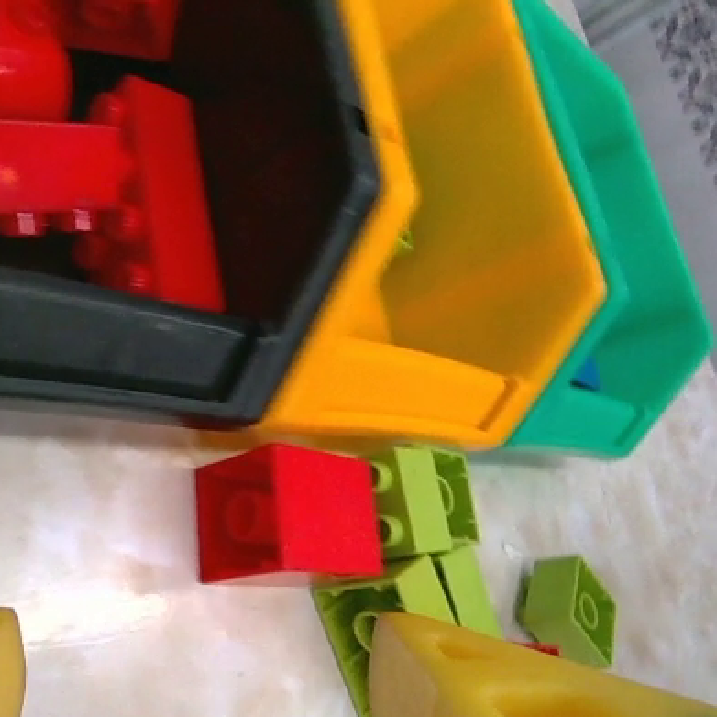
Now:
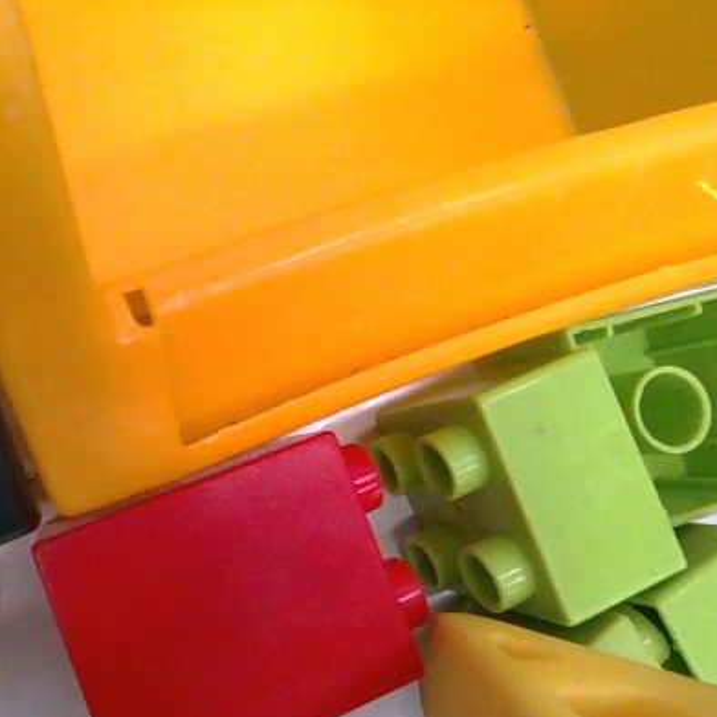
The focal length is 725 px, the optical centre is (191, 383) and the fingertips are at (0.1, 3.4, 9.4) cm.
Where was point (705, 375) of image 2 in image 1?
[452, 488]
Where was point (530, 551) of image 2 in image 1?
[406, 520]
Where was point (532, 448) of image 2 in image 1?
[411, 479]
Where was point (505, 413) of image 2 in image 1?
[403, 460]
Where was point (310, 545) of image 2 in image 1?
[357, 488]
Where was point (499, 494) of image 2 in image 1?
[396, 495]
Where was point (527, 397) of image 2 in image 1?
[410, 456]
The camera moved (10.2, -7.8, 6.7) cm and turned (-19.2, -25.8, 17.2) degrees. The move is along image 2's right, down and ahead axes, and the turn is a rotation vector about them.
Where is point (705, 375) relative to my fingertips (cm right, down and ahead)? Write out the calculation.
In image 1: (452, 488)
Lens distortion: small
Corrected for the turn = (452, 488) rotated by (19.2, 25.8, -17.2) degrees = (934, 56)
Shift in y = 56 - 375 = -319 px
Pixels from centre = 56 - 383 = -327 px
Depth = (focal length * move down - pixels from centre * move ahead) / shift = (725 * (-7.8) - (-327) * 6.7) / (-319) = (-5655 - (-2190.9)) / (-319) = -3464.1 / (-319) = 10.9 cm
Right of the camera = (x - centre x) * depth / focal length = (705 - 191) * 10.9 / 725 = 7.7 cm
Down from the camera = (y - centre y) * depth / focal length = (375 - 383) * 10.9 / 725 = -0.1 cm
From the fingertips = (right, down, depth) - fingertips = (7.7, -0.1, 10.9) - (0.1, 3.4, 9.4) = (7.6, -3.5, 1.5) cm
Between the fingers? no
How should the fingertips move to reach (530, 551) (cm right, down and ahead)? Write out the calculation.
In image 1: (406, 520)
Lens distortion: small
Corrected for the turn = (406, 520) rotated by (19.2, 25.8, -17.2) degrees = (856, 125)
Shift in y = 125 - 551 = -426 px
Pixels from centre = 125 - 383 = -258 px
Depth = (focal length * move down - pixels from centre * move ahead) / shift = (725 * (-7.8) - (-258) * 6.7) / (-426) = (-5655 - (-1728.6)) / (-426) = -3926.4 / (-426) = 9.2 cm
Right of the camera = (x - centre x) * depth / focal length = (530 - 191) * 9.2 / 725 = 4.3 cm
Down from the camera = (y - centre y) * depth / focal length = (551 - 383) * 9.2 / 725 = 2.1 cm
From the fingertips = (right, down, depth) - fingertips = (4.3, 2.1, 9.2) - (0.1, 3.4, 9.4) = (4.2, -1.3, -0.2) cm
Between the fingers? maybe
